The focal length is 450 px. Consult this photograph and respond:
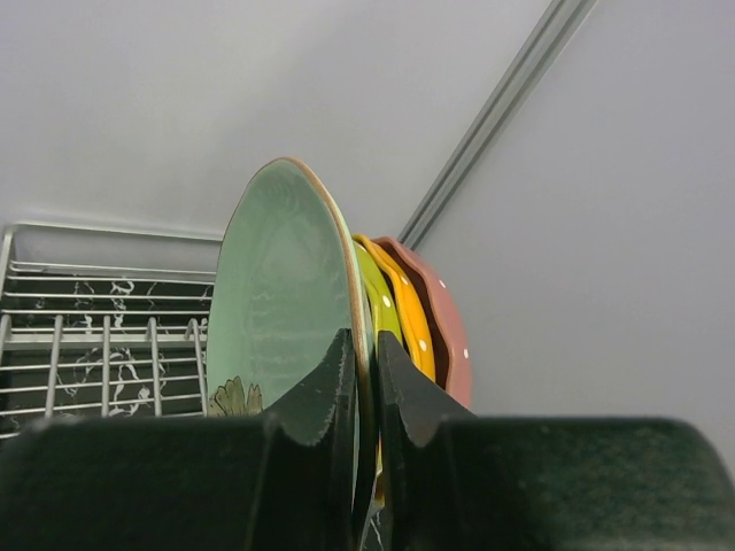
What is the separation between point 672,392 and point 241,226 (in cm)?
40.5

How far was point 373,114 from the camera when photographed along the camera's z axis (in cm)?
54.9

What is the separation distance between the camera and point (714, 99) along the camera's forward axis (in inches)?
15.58

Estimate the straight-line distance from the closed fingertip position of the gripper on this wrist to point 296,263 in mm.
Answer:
68

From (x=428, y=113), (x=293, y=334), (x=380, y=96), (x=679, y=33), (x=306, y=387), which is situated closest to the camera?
(x=306, y=387)

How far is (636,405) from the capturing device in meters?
0.433

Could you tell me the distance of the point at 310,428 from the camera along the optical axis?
71 mm

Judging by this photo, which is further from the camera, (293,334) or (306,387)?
(293,334)

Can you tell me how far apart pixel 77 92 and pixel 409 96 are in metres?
0.352

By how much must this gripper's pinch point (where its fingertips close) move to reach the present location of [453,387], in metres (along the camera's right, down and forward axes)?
(0.049, 0.043, 0.113)

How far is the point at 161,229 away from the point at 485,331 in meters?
0.444

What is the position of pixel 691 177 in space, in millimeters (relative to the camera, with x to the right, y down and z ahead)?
(292, -94, 407)

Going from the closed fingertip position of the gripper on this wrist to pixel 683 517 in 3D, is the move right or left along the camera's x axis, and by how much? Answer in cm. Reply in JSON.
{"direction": "right", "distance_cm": 2.2}

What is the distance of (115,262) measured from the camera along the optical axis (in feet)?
1.924

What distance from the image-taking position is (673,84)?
1.388ft

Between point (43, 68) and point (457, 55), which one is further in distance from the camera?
point (457, 55)

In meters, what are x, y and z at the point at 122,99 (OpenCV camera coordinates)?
(-0.248, -0.180, 0.442)

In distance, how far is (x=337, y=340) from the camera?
0.423 feet

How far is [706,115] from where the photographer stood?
40.0 centimetres

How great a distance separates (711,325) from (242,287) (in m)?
0.394

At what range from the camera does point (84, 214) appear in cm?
52.7

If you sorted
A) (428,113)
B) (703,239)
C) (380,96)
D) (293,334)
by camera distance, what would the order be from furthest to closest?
(428,113) > (380,96) > (703,239) > (293,334)

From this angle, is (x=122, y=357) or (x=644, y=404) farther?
(x=122, y=357)

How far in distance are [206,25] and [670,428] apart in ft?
1.611

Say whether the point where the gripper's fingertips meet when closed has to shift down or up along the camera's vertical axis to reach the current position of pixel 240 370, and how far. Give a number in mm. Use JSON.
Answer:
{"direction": "down", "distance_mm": 31}

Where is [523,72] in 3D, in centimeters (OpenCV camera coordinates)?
(18.6, -25.5, 54.9)

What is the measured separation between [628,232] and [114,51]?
0.523m
